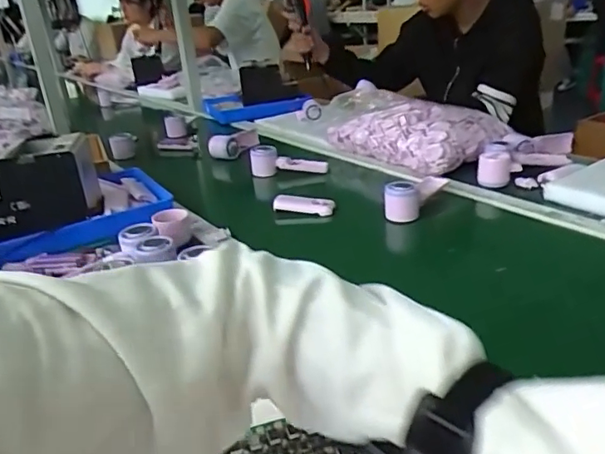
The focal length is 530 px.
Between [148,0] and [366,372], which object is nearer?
[366,372]

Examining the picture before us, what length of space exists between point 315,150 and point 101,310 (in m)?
1.042

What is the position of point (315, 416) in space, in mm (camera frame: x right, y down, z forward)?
(8, 109, 305)

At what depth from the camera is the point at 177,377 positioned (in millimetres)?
280

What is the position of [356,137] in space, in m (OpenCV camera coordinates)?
(0.119, -0.197, 1.165)

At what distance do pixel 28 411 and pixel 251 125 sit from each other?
127.8 centimetres

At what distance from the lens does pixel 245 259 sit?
319mm

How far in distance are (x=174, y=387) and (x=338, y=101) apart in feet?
3.699

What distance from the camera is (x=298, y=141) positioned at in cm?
131.9

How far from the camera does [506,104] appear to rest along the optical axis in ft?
4.770

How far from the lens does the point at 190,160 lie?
1.345 meters

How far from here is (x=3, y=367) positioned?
0.230 meters

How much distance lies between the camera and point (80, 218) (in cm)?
84.6

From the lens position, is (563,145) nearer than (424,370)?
No

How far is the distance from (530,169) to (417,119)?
24.4 centimetres

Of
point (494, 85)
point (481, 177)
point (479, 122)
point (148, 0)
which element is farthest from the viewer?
point (148, 0)

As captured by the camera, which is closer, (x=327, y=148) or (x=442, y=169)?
(x=442, y=169)

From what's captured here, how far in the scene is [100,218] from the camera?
862mm

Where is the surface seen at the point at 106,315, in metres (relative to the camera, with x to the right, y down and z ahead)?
(-0.097, 0.044, 0.265)

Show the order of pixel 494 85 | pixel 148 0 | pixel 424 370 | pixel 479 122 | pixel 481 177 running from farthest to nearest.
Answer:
pixel 148 0 → pixel 494 85 → pixel 479 122 → pixel 481 177 → pixel 424 370

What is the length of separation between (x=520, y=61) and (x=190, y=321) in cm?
142.0

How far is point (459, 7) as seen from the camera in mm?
1460

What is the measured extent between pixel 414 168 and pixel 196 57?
114.6 cm
